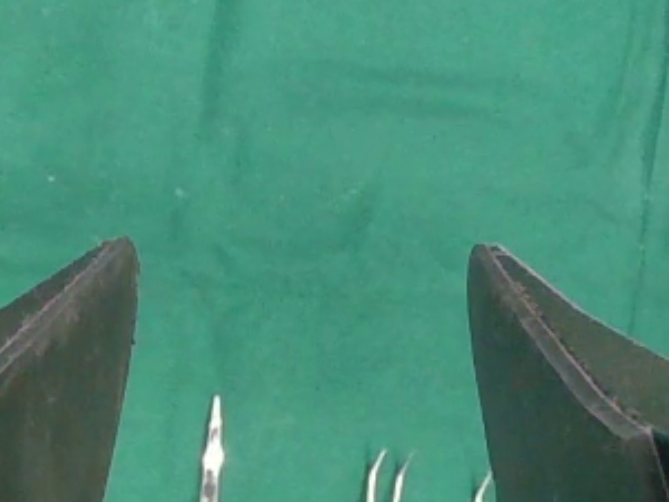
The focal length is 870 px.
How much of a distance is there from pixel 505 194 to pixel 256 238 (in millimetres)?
96

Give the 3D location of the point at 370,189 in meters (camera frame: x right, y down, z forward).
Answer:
(0.013, -0.023, 0.318)

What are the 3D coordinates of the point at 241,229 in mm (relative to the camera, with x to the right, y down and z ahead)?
(-33, -8, 310)

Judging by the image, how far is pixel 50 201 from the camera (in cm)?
29.4

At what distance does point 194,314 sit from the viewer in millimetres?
313

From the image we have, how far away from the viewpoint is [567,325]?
0.106m

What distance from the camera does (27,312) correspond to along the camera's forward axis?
112 mm

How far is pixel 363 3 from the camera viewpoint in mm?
305

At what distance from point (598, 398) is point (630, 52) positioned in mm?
278

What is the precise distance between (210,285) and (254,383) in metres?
0.040

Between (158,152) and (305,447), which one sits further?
(305,447)

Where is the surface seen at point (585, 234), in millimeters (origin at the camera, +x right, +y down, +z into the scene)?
(98, -7, 341)

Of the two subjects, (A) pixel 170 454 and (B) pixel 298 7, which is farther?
(A) pixel 170 454

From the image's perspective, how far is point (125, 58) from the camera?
0.291m

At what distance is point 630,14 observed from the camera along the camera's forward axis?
1.076 ft

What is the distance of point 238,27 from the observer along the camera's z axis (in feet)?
0.973

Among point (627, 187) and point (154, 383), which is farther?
point (627, 187)

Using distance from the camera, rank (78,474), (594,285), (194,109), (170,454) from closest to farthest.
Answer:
(78,474)
(194,109)
(170,454)
(594,285)

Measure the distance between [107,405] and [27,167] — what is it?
7.09 inches

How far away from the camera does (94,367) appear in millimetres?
125

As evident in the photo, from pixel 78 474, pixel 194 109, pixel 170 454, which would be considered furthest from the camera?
pixel 170 454

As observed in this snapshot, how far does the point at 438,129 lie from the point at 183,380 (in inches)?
5.09

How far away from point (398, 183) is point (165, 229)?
0.086 metres
